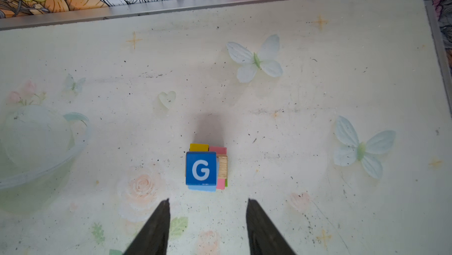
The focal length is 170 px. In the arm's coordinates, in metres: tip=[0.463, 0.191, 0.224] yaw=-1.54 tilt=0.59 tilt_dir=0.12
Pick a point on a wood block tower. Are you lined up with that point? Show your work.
Wood block tower: at (206, 168)
Where the gripper would land: (211, 178)
Error right in the picture ≈ -0.005 m
Error up in the picture ≈ 0.009 m
Picture right, in the arm's axes = (cos(yaw), sin(yaw)) = (cos(-1.54), sin(-1.54)) = (0.031, -1.000)
Picture up, in the arm's axes = (-sin(yaw), cos(yaw)) = (1.000, 0.031)
Move = error right · picture right + error up · picture up = -0.005 · (0.031, -1.000) + 0.009 · (1.000, 0.031) = (0.009, 0.005) m
Goal = tip + move = (0.463, 0.191) + (0.009, 0.005) = (0.472, 0.196) m
Length of the move = √(0.009² + 0.005²) = 0.010 m
Lined up (within 0.02 m)? 0.010 < 0.02, so yes
